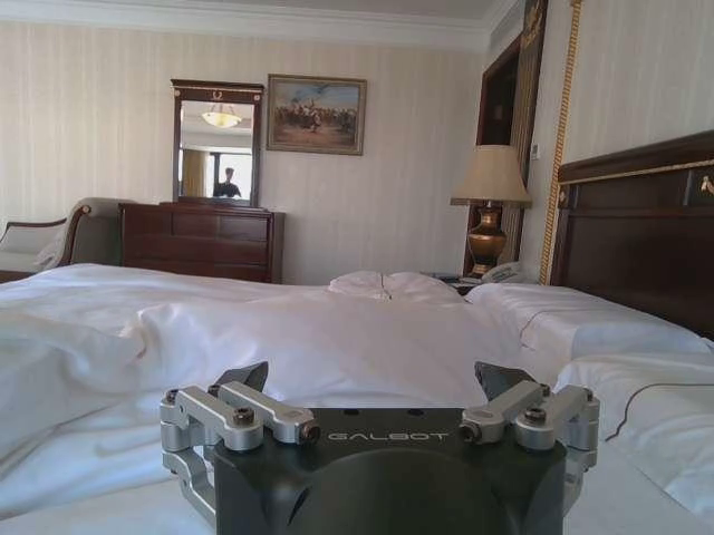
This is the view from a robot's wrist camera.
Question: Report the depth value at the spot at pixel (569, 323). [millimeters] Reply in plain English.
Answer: The range from the camera to the spot at pixel (569, 323) is 1134 mm.

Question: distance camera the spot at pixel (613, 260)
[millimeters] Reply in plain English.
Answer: In this image, the depth of the spot at pixel (613, 260) is roughly 1532 mm.

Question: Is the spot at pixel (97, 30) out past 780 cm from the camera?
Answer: Nope.

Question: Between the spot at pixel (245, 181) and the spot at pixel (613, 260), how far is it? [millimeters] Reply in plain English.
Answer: The real-world distance between the spot at pixel (613, 260) and the spot at pixel (245, 181) is approximately 2849 mm.

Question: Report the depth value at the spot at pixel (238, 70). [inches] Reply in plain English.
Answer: The estimated depth of the spot at pixel (238, 70) from the camera is 139.5 in.

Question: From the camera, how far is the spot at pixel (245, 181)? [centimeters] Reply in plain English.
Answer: The spot at pixel (245, 181) lies at roughly 362.6 cm from the camera.

